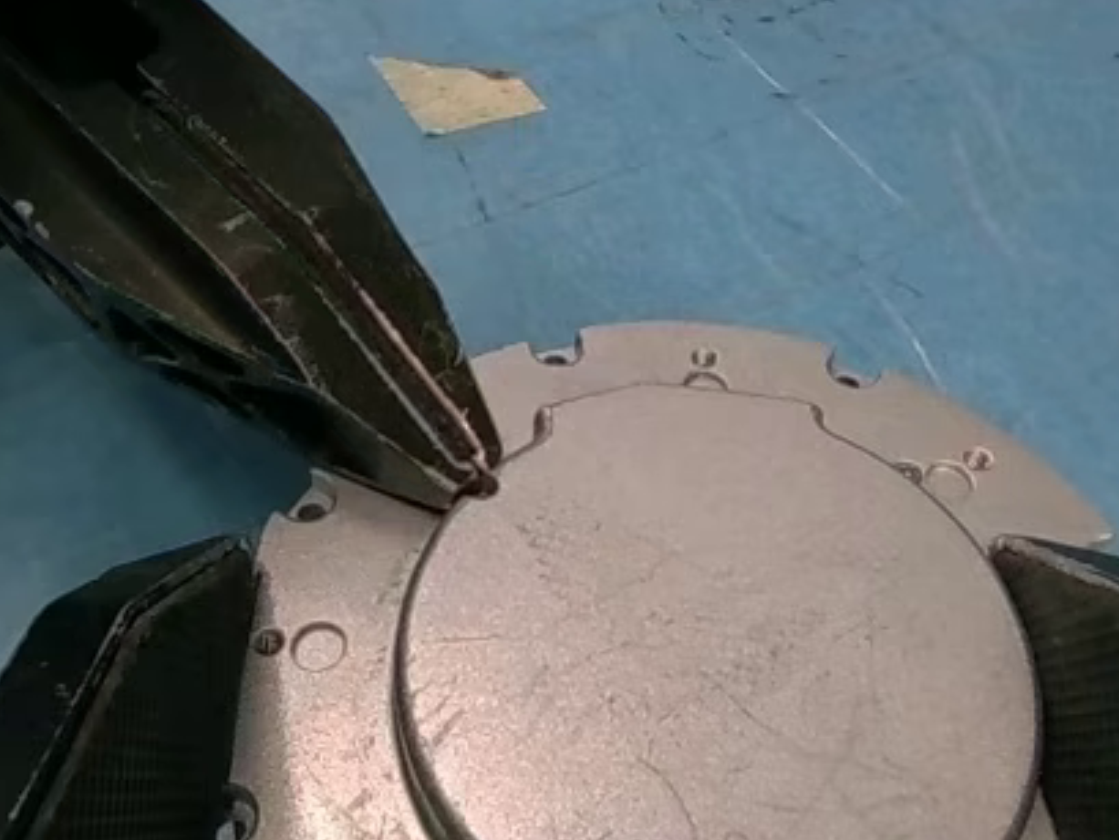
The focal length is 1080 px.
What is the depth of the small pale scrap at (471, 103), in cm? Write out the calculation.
Physical size: about 2.8 cm
Edge pixels: (394, 94), (538, 112)
Size in the image = sqrt((538 - 394)^2 + (112 - 94)^2) = 145 px
Distance from the camera = focal length * physical size / size in the image = 1080 * 2.8 / 145 = 20.9 cm
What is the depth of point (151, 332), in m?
0.107
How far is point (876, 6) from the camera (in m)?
0.228
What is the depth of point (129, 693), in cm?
7.2
